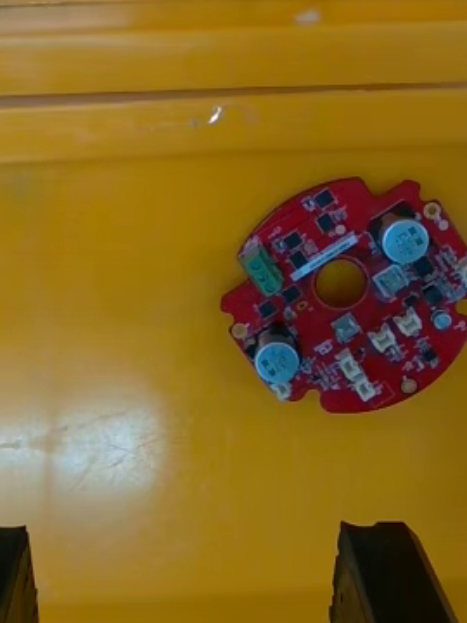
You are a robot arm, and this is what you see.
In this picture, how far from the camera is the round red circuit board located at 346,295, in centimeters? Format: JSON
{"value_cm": 27}
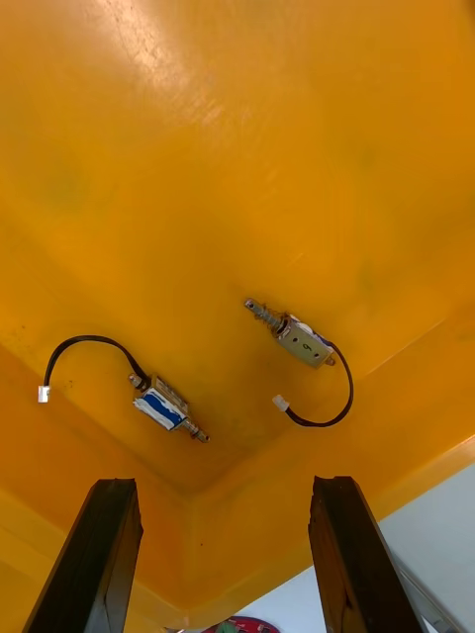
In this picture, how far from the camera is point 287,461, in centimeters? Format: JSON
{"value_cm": 22}
